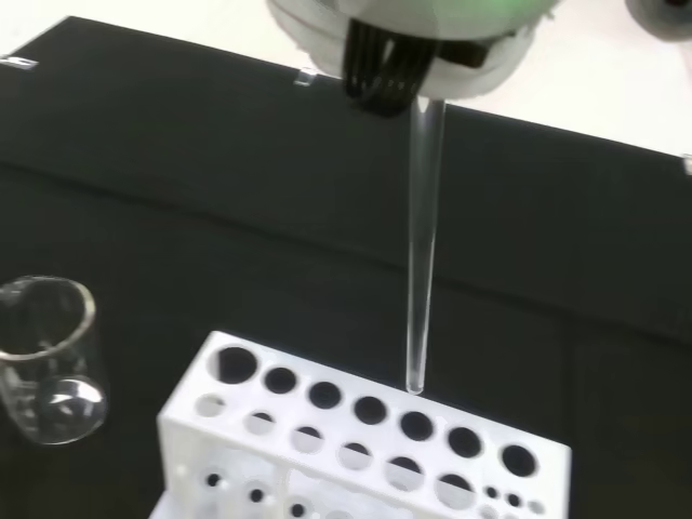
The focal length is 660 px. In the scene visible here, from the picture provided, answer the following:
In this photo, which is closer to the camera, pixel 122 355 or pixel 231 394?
pixel 231 394

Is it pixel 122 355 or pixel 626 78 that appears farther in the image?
pixel 626 78

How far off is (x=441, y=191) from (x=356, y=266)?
0.540 feet

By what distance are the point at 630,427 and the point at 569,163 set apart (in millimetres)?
377

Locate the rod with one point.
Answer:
(421, 243)

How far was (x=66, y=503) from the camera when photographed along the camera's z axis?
1.385 ft

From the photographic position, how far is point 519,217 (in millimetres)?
707

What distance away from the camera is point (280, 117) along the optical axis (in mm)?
799

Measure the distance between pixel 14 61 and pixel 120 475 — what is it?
1.959 feet

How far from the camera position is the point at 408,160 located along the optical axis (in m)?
0.764

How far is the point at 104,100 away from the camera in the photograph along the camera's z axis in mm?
776

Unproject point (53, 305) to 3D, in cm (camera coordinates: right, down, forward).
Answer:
(-19.6, 3.0, 44.2)

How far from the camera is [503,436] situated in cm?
40.0

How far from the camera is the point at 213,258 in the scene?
603 millimetres

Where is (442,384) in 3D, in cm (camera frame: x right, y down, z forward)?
(7.5, 9.9, 52.8)

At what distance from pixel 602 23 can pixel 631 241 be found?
0.581 meters

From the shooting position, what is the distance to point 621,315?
61.4 cm

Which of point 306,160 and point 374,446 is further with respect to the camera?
point 306,160
